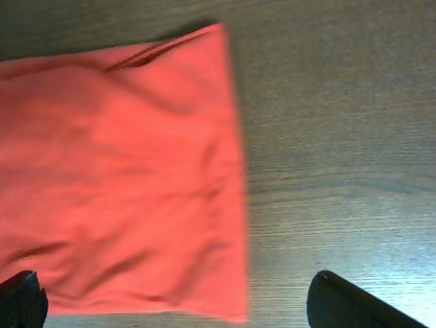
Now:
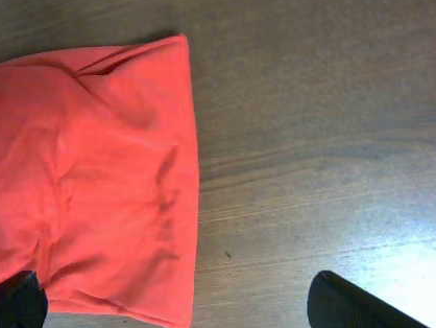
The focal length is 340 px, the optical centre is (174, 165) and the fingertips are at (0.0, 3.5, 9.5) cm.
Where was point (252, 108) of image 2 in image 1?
[288, 129]
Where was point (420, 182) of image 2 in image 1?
out of view
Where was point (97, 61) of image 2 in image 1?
[135, 55]
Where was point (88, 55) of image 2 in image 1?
[126, 51]
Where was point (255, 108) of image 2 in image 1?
[290, 129]
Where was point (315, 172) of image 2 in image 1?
[344, 200]
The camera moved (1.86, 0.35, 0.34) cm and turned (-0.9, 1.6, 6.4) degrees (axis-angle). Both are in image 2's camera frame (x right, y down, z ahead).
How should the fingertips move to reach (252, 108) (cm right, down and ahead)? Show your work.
In image 1: (288, 129)
Lens distortion: small
Without the rotation = (288, 129) rotated by (0.9, -1.6, -6.4) degrees = (273, 112)
Disparity in x = 273 - 252 = 21 px
Pixels from centre = 273 - 174 = 99 px
Depth = (focal length × move right - pixels from centre × move ahead) / disparity = (340 × 1.86 - 99 × 0.34) / 21 = (632.4 - 33.66) / 21 = 598.74 / 21 = 28.5 cm
Right of the camera = (x - centre x) × depth / focal length = (252 - 174) × 28.5 / 340 = 6.5 cm
Down from the camera = (y - centre y) × depth / focal length = (108 - 165) × 28.5 / 340 = -4.8 cm
From the fingertips = (right, down, depth) - fingertips = (6.5, -4.8, 28.5) - (0.0, 3.5, 9.5) = (6.5, -8.3, 19.0) cm
Between the fingers? no
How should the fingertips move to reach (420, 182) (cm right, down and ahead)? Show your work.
In image 1: out of view, so can't triangulate
Depth ≈ 26.9 cm
Right of the camera ≈ 19.8 cm
Down from the camera ≈ 1.4 cm
From the fingertips = (right, down, depth) - fingertips = (19.8, 1.4, 26.9) - (0.0, 3.5, 9.5) = (19.8, -2.1, 17.4) cm
Between the fingers? no
